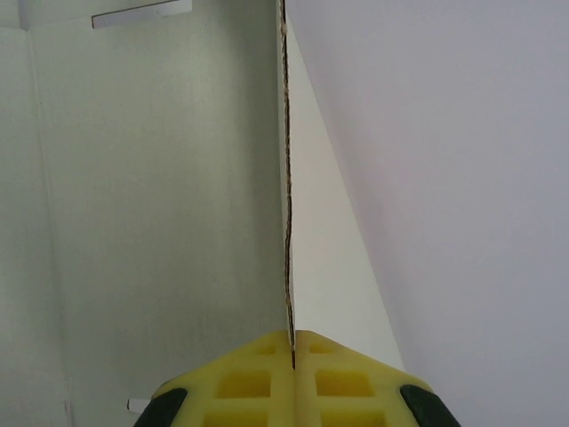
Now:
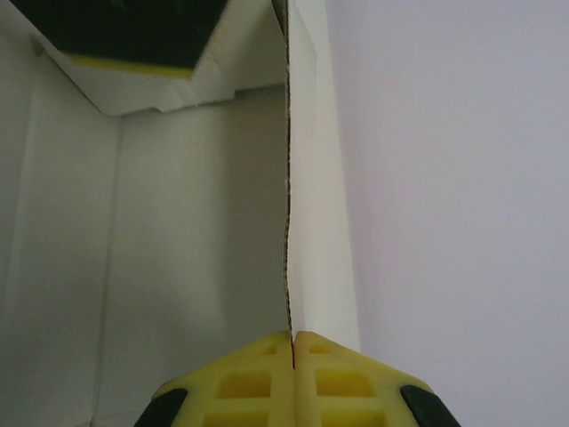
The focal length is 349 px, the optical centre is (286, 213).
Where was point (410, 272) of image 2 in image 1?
[431, 252]
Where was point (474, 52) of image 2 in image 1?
[447, 4]
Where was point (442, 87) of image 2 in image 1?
[422, 50]
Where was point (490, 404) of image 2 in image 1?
[550, 382]
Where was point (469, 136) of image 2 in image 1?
[463, 95]
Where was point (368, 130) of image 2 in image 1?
[356, 113]
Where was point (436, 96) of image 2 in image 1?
[418, 61]
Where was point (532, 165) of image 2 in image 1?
[540, 112]
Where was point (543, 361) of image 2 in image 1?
out of view
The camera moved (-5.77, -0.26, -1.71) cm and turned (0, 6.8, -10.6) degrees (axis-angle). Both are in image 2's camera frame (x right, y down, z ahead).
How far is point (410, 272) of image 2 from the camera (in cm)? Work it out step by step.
In image 1: (431, 252)
Lens distortion: small
Corrected for the turn = (431, 252) rotated by (0, -6.8, 10.6) degrees = (376, 272)
Shift in x = 376 - 410 = -34 px
Pixels from centre = 376 - 286 = 90 px
Depth = (focal length * move right - pixels from centre * move ahead) / shift = (349 * (-5.77) - 90 * (-1.71)) / (-34) = (-2013.73 - (-153.9)) / (-34) = -1859.83 / (-34) = 54.7 cm
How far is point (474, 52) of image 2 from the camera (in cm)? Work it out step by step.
In image 1: (447, 4)
Lens distortion: small
Corrected for the turn = (447, 4) rotated by (0, -6.8, 10.6) degrees = (433, 42)
Shift in x = 433 - 474 = -41 px
Pixels from centre = 433 - 286 = 147 px
Depth = (focal length * move right - pixels from centre * move ahead) / shift = (349 * (-5.77) - 147 * (-1.71)) / (-41) = (-2013.73 - (-251.37)) / (-41) = -1762.36 / (-41) = 43.0 cm
